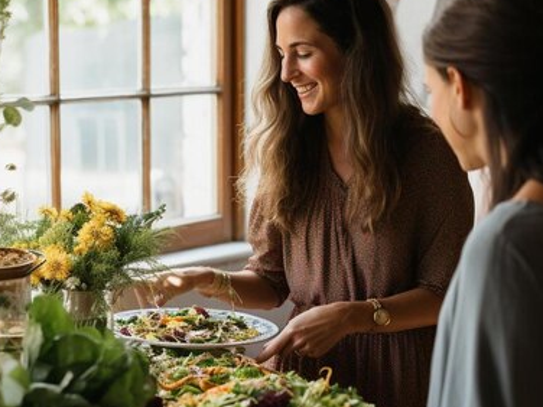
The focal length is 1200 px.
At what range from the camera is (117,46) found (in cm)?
401

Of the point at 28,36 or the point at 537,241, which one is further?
the point at 28,36

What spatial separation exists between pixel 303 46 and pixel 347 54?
0.33 ft

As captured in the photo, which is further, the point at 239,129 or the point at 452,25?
the point at 239,129

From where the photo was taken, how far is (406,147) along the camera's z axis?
2.76 meters

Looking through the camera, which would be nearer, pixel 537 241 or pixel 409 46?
pixel 537 241

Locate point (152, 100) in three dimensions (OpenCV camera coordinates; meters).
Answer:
(-0.41, -0.36, 4.14)

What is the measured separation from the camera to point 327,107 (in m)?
2.82

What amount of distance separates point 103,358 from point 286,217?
1.24 metres

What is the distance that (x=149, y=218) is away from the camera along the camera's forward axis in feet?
8.10

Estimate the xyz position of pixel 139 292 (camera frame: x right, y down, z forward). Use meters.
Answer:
(-0.30, 0.20, 2.71)

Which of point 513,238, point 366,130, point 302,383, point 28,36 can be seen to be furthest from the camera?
point 28,36

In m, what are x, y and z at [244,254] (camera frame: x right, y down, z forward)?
(-0.10, 0.18, 4.30)

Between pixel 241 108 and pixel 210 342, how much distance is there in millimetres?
1860

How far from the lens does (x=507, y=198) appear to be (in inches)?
63.0

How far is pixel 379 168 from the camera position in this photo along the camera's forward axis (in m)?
2.71

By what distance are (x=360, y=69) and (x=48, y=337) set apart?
1.25 metres

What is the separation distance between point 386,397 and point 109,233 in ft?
2.67

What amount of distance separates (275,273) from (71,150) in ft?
3.95

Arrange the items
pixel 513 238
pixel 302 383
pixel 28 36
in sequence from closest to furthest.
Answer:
pixel 513 238
pixel 302 383
pixel 28 36

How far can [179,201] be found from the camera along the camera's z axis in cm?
432

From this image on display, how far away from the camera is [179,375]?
2377 mm

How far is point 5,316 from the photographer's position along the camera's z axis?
187 cm
